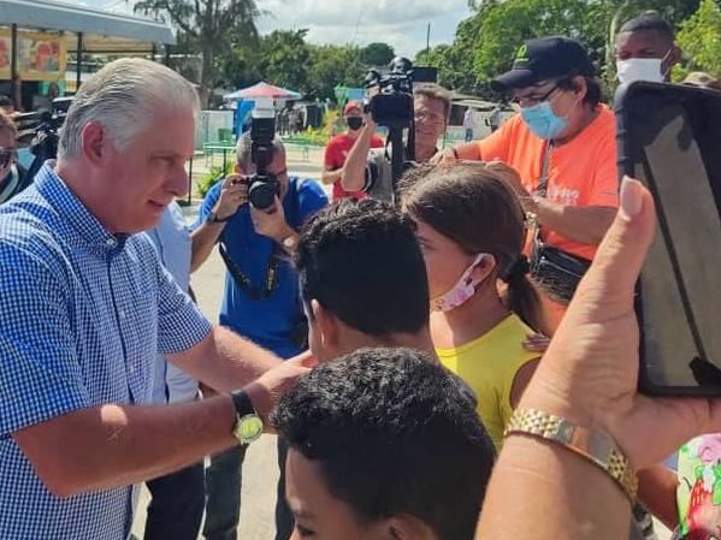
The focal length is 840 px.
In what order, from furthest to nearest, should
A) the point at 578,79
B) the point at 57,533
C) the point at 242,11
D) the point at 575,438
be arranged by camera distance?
1. the point at 242,11
2. the point at 578,79
3. the point at 57,533
4. the point at 575,438

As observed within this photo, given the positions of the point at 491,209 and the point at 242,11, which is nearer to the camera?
the point at 491,209

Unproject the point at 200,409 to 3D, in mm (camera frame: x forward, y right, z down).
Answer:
(1950, -373, 325)

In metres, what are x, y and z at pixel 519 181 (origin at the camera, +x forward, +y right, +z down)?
(3.20, 0.61, -0.34)

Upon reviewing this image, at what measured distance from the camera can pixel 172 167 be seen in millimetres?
2155

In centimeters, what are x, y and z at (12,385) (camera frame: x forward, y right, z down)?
(171, -71, 24)

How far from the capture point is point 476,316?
2239 millimetres

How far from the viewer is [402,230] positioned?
1.96 meters

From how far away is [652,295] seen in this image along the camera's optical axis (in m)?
0.90

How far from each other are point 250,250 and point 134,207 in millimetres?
1828

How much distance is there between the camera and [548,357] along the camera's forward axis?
0.91 meters

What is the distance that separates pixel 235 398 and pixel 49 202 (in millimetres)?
649

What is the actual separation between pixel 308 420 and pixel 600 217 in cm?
216

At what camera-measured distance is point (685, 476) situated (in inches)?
65.9

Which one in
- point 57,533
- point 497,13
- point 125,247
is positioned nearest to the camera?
point 57,533

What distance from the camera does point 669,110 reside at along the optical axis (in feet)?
2.97

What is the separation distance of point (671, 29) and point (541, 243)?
5.74 feet

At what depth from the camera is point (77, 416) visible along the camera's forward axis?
1.75 m

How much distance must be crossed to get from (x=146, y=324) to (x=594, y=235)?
1.76 meters

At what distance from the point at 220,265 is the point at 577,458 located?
890cm

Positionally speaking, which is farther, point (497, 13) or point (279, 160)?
point (497, 13)

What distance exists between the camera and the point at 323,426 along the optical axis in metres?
1.28

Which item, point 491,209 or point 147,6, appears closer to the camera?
point 491,209
